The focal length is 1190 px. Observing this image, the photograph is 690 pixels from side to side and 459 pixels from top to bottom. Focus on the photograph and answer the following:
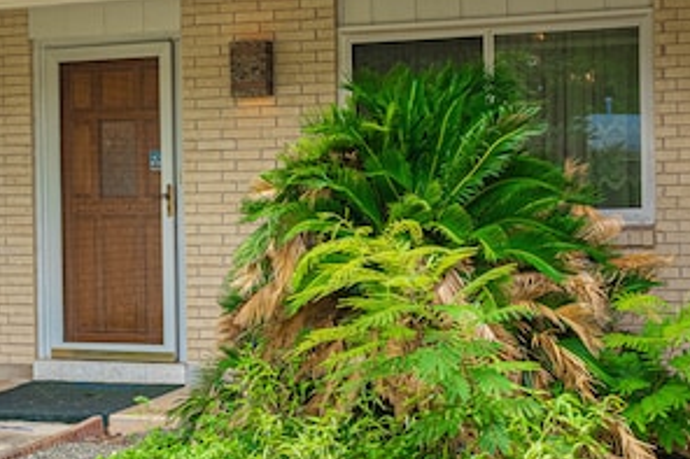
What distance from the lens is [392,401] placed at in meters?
5.08

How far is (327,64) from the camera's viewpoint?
7331 mm

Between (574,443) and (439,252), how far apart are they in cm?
94

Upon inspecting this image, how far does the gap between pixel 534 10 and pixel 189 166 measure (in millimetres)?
2311

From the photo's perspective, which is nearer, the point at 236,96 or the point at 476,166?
the point at 476,166

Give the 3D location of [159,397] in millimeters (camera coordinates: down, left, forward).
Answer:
(1016, 1121, 7154)

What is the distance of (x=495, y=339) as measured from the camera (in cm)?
487

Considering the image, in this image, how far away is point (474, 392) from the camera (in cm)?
465

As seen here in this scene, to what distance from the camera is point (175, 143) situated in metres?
7.73

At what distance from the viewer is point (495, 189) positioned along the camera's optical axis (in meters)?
5.41

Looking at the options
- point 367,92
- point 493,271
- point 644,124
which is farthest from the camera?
point 644,124

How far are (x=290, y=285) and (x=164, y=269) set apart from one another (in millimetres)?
2666

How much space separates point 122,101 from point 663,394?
4.28 meters

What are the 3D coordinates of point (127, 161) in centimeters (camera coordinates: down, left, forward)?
(-45, 146, 787)

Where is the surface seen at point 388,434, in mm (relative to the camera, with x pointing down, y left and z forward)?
(858, -175, 5053)

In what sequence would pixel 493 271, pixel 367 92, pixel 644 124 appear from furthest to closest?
pixel 644 124 → pixel 367 92 → pixel 493 271

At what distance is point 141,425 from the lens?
6.41m

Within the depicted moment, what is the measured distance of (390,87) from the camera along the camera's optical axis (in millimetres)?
5659

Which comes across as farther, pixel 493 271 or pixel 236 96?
pixel 236 96

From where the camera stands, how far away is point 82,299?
795 cm

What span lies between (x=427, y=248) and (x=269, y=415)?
1028 mm

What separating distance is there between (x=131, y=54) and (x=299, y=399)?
11.0 feet

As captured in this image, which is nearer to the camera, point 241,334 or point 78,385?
point 241,334
